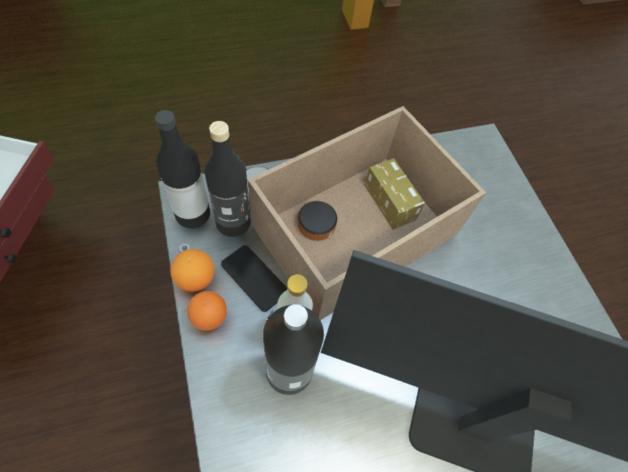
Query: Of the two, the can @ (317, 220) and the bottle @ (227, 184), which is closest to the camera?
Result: the bottle
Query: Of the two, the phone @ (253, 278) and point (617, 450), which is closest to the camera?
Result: point (617, 450)
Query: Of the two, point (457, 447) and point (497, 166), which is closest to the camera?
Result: point (457, 447)
